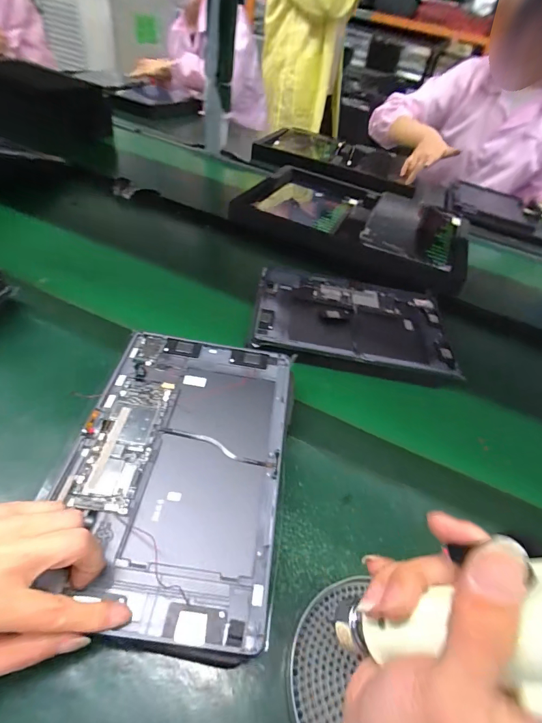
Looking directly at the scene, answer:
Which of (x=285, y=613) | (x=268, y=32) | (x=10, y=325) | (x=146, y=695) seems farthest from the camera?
(x=268, y=32)

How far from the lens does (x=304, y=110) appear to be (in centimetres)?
160.5

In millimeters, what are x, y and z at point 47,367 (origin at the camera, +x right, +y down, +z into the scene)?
(-232, 6, 386)

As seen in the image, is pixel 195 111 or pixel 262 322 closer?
pixel 262 322

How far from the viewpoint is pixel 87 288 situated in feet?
1.74

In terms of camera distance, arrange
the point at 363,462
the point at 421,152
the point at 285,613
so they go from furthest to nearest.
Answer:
the point at 421,152 > the point at 363,462 > the point at 285,613

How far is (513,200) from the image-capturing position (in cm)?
102.3

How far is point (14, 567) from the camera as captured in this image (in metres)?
0.20

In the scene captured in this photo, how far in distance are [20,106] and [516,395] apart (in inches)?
46.37

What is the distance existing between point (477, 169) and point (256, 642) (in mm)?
1257

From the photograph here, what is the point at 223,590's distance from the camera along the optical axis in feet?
0.81

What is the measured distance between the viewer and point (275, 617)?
0.864ft

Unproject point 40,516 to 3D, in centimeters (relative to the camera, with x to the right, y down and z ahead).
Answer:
(-14.0, 9.5, 22.6)

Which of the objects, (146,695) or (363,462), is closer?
(146,695)

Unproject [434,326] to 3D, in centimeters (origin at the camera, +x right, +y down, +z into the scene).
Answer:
(22.7, -4.9, 50.8)

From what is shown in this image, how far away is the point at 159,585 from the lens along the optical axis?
24.6cm

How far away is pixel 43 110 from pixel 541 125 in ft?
4.14

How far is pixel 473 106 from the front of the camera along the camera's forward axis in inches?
39.68

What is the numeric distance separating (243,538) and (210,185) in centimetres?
78.1

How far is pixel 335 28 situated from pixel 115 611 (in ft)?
6.18

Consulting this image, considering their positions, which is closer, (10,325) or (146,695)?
(146,695)

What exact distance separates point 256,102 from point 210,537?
1.59m

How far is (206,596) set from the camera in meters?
0.24
